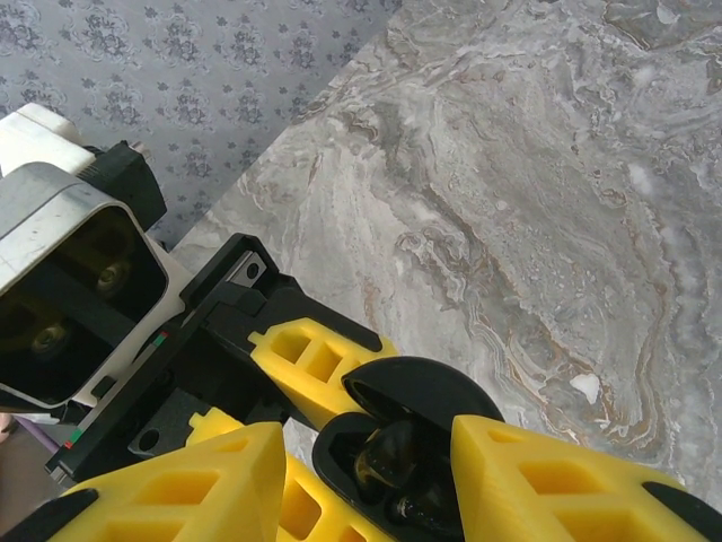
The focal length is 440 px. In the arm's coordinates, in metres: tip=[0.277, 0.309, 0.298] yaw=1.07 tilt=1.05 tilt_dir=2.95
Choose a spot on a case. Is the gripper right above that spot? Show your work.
Case: at (336, 446)
Where the gripper would land: (386, 444)
Offset right in the picture ≈ -0.017 m
Offset up in the picture ≈ 0.002 m
Picture right, in the arm's axes = (cos(yaw), sin(yaw)) = (cos(1.07), sin(1.07)) = (0.480, 0.877)
Picture up, in the arm's axes = (-sin(yaw), cos(yaw)) = (-0.877, 0.480)
Move = offset right × picture right + offset up × picture up = -0.017 × (0.480, 0.877) + 0.002 × (-0.877, 0.480) = (-0.010, -0.014) m
Goal = tip + move = (0.277, 0.309) + (-0.010, -0.014) = (0.267, 0.295) m
Distance to move = √((-0.010)² + (-0.014)²) = 0.017 m
Lined up (within 0.02 m)? 0.017 < 0.02, so yes
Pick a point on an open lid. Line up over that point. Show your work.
Open lid: at (423, 390)
Where the gripper would land: (386, 444)
Offset right in the picture ≈ 0.010 m
Offset up in the picture ≈ 0.011 m
Picture right, in the arm's axes = (cos(yaw), sin(yaw)) = (cos(1.07), sin(1.07)) = (0.480, 0.877)
Picture up, in the arm's axes = (-sin(yaw), cos(yaw)) = (-0.877, 0.480)
Move = offset right × picture right + offset up × picture up = 0.010 × (0.480, 0.877) + 0.011 × (-0.877, 0.480) = (-0.005, 0.014) m
Goal = tip + move = (0.277, 0.309) + (-0.005, 0.014) = (0.272, 0.323) m
Distance to move = √((-0.005)² + 0.014²) = 0.015 m
Lined up already (within 0.02 m)? 0.015 < 0.02, so yes
